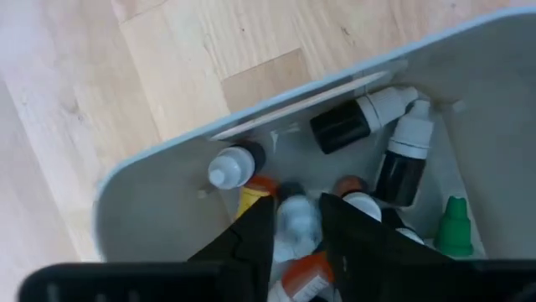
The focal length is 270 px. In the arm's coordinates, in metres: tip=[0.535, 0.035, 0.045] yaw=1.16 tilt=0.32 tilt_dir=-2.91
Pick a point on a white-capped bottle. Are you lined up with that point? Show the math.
White-capped bottle: pixel (295, 215)
Where the gripper would land: (295, 201)
Error right in the image ≈ 0.002 m
Error up in the image ≈ -0.001 m
Image right, in the arm's axes = (cos(yaw), sin(yaw)) = (cos(1.16), sin(1.16)) = (0.399, 0.917)
Image up, in the arm's axes = (-sin(yaw), cos(yaw)) = (-0.917, 0.399)
Move = error right × image right + error up × image up = 0.002 × (0.399, 0.917) + (-0.001) × (-0.917, 0.399) = (0.002, 0.001) m
Goal = tip + move = (0.535, 0.035) + (0.002, 0.001) = (0.537, 0.036) m
Distance to move = √(0.002² + 0.001²) = 0.002 m
Lined up (within 0.02 m)? 0.002 < 0.02, so yes
